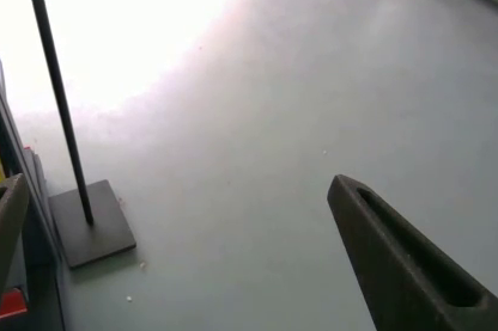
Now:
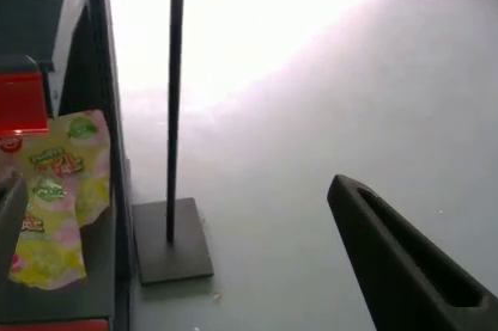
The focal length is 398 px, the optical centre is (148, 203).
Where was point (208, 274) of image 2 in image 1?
[131, 246]
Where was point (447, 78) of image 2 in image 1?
[312, 38]
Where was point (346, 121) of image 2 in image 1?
[235, 87]
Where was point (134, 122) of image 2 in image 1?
[39, 120]
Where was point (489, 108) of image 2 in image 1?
[348, 59]
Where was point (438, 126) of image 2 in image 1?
[311, 80]
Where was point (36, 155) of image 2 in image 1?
out of view
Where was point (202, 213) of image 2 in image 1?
[118, 192]
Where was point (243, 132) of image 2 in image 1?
[144, 112]
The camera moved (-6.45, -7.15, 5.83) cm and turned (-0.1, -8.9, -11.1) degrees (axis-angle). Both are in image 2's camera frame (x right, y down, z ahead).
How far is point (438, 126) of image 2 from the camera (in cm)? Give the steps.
Same point in image 1: (311, 80)
Lens distortion: small
Without the rotation = (311, 80) rotated by (0.1, 8.9, 11.1) degrees = (412, 112)
Parallax in x = 412 − 438 = -26 px
Pixels from centre = 412 − 148 = 264 px
Depth = (focal length × move right − pixels from centre × move ahead) / parallax = (398 × (-6.45) − 264 × 5.83) / (-26) = (-2567.1 − 1539.12) / (-26) = -4106.22 / (-26) = 157.9 cm
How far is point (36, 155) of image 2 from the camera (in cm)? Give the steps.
Same point in image 1: out of view, so can't triangulate
Depth ≈ 56.5 cm
